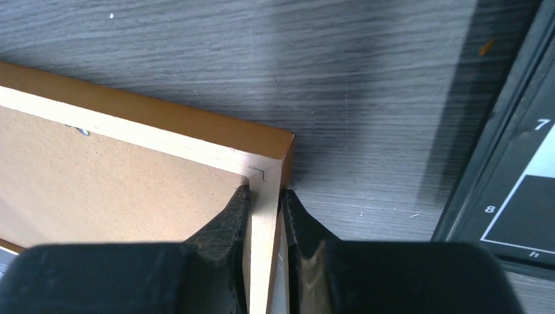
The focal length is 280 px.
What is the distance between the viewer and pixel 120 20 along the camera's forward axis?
118mm

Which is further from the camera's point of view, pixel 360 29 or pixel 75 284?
pixel 360 29

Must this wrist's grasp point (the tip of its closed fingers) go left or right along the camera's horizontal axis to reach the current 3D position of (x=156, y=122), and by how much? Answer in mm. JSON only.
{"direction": "left", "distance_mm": 50}

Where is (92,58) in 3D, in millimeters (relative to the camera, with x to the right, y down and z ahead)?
(-88, -50, 136)

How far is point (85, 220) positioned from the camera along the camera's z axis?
10.12 inches

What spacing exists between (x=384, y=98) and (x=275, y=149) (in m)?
0.047

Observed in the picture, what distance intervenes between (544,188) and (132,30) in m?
0.163

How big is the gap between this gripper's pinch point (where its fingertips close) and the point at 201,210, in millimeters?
54

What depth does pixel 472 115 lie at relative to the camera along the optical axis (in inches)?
3.89

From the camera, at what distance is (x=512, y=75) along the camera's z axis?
7.3 centimetres

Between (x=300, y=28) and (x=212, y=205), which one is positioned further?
(x=212, y=205)

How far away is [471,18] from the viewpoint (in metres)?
0.081

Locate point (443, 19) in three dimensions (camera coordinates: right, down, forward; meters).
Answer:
(0.051, -0.042, 0.084)

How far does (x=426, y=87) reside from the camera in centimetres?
9.8

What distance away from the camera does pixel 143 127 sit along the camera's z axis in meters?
0.126

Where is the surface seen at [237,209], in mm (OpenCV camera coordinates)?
(-14, 19, 109)

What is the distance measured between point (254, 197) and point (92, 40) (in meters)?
0.105

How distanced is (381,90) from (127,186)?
167 millimetres

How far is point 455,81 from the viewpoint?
0.306 feet

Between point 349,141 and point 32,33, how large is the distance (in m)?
0.162

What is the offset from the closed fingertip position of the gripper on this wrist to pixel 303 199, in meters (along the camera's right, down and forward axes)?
(0.019, 0.004, 0.007)

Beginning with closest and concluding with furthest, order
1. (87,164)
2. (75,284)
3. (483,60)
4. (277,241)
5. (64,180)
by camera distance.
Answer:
(75,284), (483,60), (277,241), (87,164), (64,180)

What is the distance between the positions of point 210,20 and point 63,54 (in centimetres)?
8.9

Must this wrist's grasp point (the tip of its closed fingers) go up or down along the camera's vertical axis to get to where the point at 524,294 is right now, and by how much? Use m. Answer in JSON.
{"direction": "down", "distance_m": 0.054}

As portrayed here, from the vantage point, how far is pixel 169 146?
129 mm

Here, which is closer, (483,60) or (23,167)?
(483,60)

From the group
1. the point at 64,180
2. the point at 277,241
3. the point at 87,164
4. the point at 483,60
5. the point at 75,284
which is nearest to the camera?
the point at 75,284
